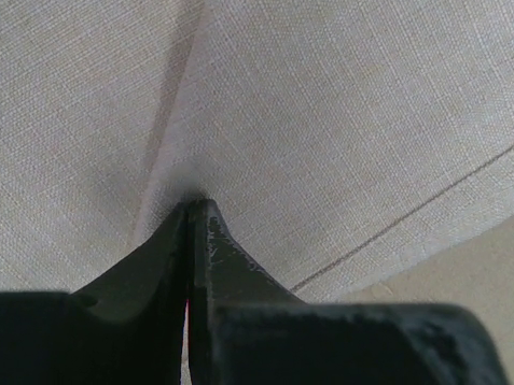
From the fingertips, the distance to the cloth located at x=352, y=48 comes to 6.9 cm.
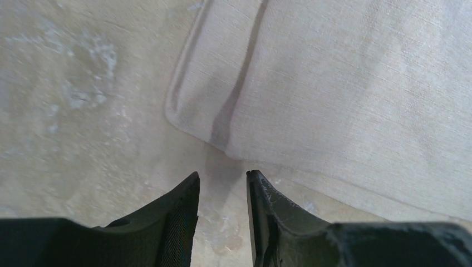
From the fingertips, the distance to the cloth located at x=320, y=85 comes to 8.1 cm.
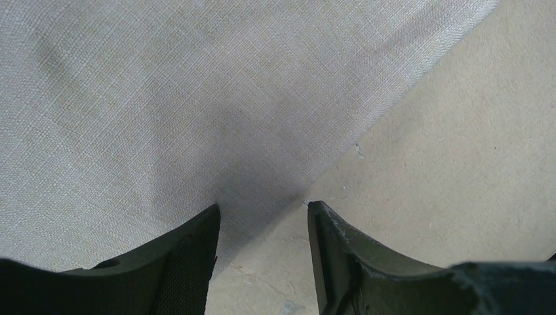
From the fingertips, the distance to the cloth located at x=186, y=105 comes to 6.5 cm.
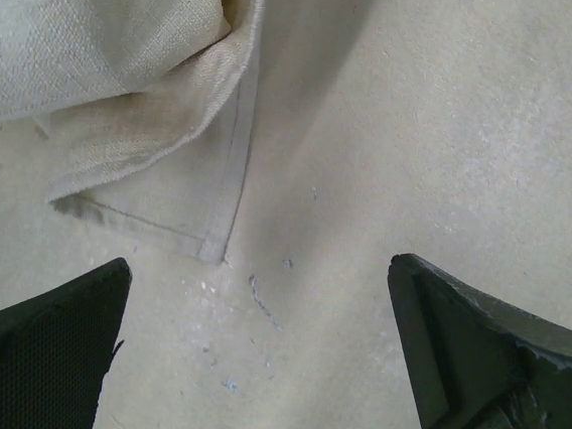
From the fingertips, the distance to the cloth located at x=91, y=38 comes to 9.1 cm.
